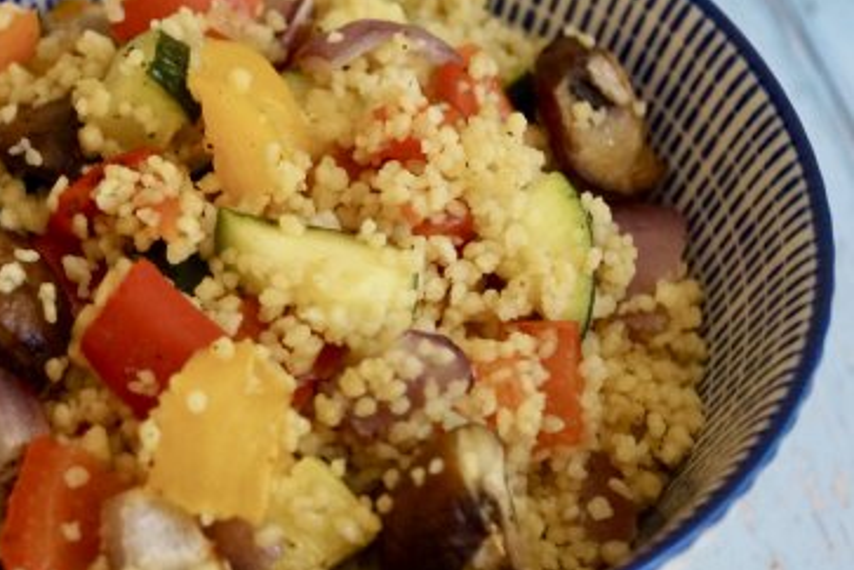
> need width of the yellow pepper chunk at pixel (222, 432)
(a) 2 cm
(b) 4 cm
a
> Please, the length of the diced zucchini at pixel (323, 274) in cm? Round it.
3 cm
> How far off is the roasted mushroom at pixel (455, 531) from the yellow pepper chunk at pixel (222, 432)?
(a) 3 cm
(b) 6 cm
a
